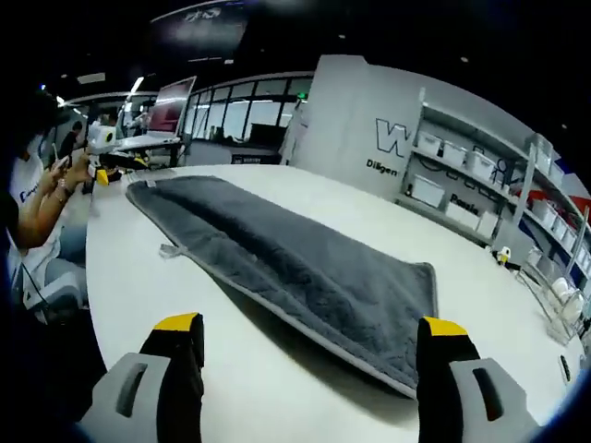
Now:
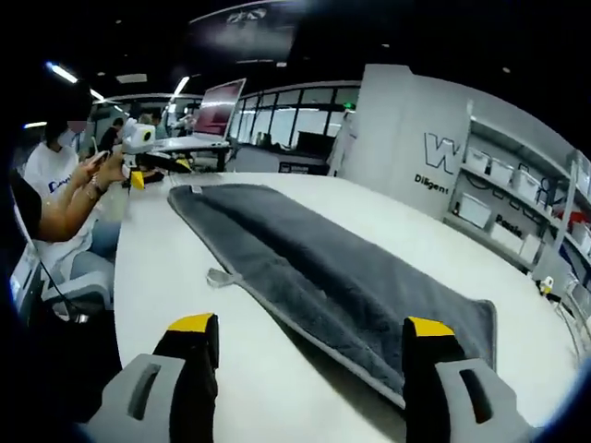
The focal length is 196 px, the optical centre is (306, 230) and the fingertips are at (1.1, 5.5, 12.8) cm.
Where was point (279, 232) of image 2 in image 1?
[220, 211]
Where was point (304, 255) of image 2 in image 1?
[241, 228]
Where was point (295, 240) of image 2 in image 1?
[233, 216]
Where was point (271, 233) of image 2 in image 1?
[212, 213]
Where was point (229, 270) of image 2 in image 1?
[178, 244]
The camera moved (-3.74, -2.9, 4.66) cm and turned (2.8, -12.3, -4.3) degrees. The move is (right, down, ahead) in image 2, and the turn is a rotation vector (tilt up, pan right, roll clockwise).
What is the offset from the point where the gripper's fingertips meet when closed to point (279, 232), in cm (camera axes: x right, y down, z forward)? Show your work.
Match in image 1: (220, 211)
Lens distortion: too large to triangulate
Depth ~ 33.7 cm
Right of the camera = (x - centre x) * depth / focal length = (279 - 306) * 33.7 / 196 = -4.6 cm
Down from the camera = (y - centre y) * depth / focal length = (232 - 230) * 33.7 / 196 = 0.3 cm
Offset = (right, down, depth) - fingertips = (-4.6, 0.3, 33.7) - (1.1, 5.5, 12.8) = (-5.7, -5.2, 20.9) cm
If I closed now, would that point be between the fingertips? no
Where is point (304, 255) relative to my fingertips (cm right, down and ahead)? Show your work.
Match in image 1: (241, 228)
Lens distortion: small
With the camera's turn undone = (241, 228) rotated by (-2.8, 12.3, 4.3) degrees = (285, 234)
Shift in y = 234 - 255 = -21 px
Pixels from centre = 234 - 230 = 4 px
Depth = (focal length * move down - pixels from centre * move ahead) / shift = (196 * (-2.9) - 4 * 4.66) / (-21) = (-568.4 - 18.64) / (-21) = -587.04 / (-21) = 28.0 cm
Right of the camera = (x - centre x) * depth / focal length = (304 - 306) * 28.0 / 196 = -0.3 cm
Down from the camera = (y - centre y) * depth / focal length = (255 - 230) * 28.0 / 196 = 3.6 cm
Offset = (right, down, depth) - fingertips = (-0.3, 3.6, 28.0) - (1.1, 5.5, 12.8) = (-1.4, -1.9, 15.2) cm
If I closed now, would that point be between the fingertips? no
